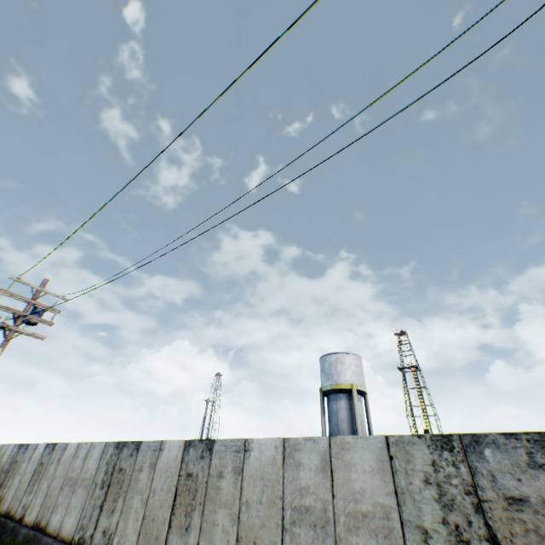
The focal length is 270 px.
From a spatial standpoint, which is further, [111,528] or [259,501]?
[111,528]

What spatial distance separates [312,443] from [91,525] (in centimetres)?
871

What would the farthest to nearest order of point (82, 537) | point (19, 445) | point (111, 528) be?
point (19, 445) > point (82, 537) > point (111, 528)

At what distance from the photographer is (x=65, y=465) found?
11.9m

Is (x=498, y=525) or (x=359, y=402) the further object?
(x=359, y=402)

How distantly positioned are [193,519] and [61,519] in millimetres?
7238

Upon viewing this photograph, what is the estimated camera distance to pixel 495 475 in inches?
165

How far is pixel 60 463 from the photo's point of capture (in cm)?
1218

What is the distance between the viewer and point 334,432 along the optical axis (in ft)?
75.2

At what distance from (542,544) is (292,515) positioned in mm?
3985

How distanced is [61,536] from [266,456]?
365 inches

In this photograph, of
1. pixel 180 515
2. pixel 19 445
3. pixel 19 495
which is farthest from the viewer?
pixel 19 445

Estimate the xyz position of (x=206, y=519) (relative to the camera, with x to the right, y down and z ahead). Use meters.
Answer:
(-1.62, 6.04, 6.68)

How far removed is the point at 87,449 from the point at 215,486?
7.98m

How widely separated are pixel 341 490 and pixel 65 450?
1361cm

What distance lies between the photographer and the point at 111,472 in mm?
9727

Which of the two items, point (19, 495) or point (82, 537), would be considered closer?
point (82, 537)

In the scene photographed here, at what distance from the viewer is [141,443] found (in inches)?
376

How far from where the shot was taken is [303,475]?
5.85m

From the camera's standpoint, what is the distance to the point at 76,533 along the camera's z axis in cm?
923

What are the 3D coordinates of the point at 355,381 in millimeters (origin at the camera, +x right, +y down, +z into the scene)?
(7403, 9757, 24297)

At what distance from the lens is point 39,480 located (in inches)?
492

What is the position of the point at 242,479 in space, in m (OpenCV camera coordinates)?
(-0.74, 5.05, 6.63)
